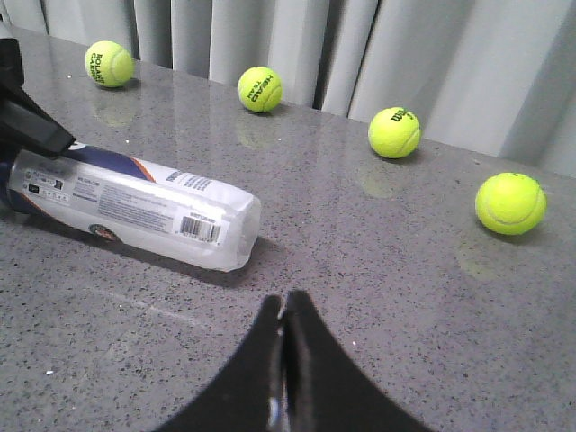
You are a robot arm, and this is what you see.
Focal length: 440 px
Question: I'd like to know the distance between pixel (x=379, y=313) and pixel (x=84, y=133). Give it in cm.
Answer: 41.9 cm

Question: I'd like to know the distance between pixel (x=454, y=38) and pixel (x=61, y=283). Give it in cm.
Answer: 57.9 cm

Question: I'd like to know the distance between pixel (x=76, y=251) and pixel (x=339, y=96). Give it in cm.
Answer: 45.8 cm

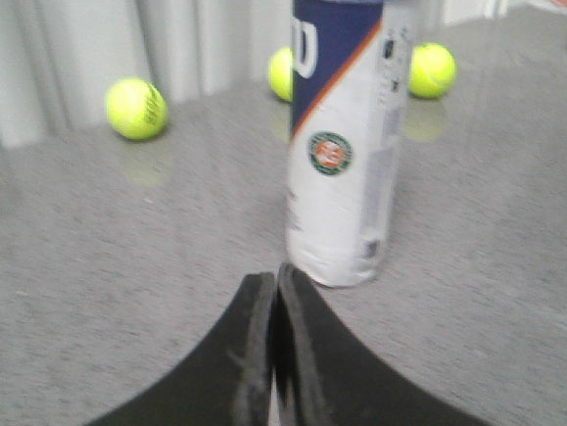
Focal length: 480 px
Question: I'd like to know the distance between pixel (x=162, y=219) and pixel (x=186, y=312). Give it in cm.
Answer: 11.8 cm

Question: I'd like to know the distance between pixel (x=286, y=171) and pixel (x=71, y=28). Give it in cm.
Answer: 30.0 cm

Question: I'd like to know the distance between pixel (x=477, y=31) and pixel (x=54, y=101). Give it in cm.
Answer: 72.4 cm

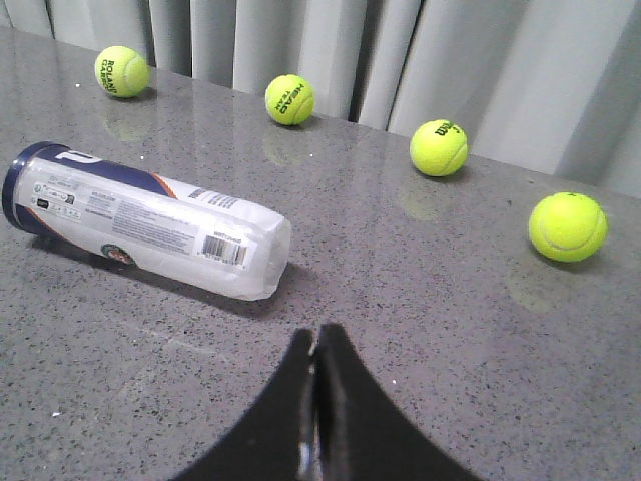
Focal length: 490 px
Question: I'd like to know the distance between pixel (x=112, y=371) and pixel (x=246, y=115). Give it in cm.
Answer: 44.5 cm

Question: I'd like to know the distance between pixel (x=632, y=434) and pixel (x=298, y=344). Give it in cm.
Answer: 32.8 cm

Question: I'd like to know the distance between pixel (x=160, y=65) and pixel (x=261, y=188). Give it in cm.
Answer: 41.2 cm

